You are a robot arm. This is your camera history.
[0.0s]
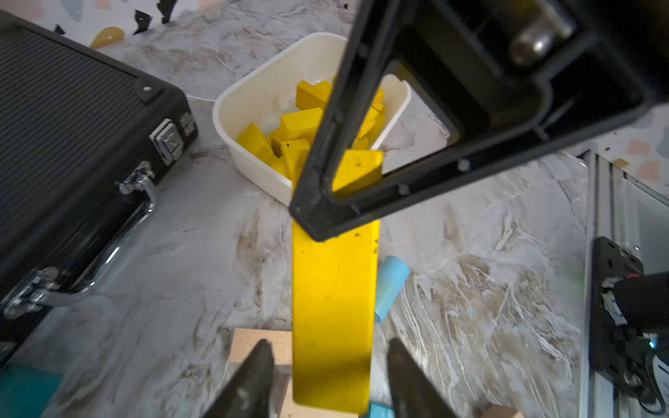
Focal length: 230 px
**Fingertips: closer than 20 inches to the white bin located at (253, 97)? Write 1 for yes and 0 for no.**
1

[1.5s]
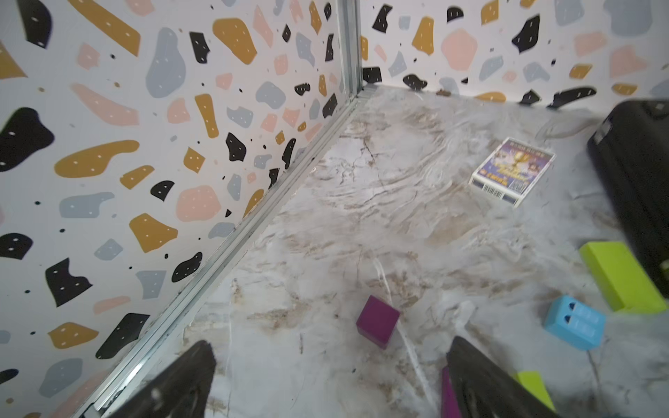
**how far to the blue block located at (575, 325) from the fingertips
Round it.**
9 inches

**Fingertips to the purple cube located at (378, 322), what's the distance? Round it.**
5 inches

